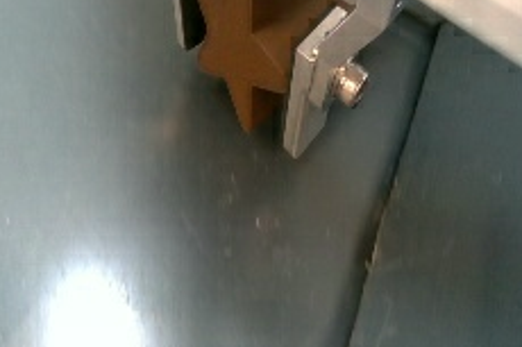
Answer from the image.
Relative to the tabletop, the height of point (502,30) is 9.0 centimeters.
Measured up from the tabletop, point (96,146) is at 0.0 centimeters.
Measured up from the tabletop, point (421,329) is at 2.5 centimeters.
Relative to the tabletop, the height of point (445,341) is 2.9 centimeters.
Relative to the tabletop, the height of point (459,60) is 1.9 centimeters.
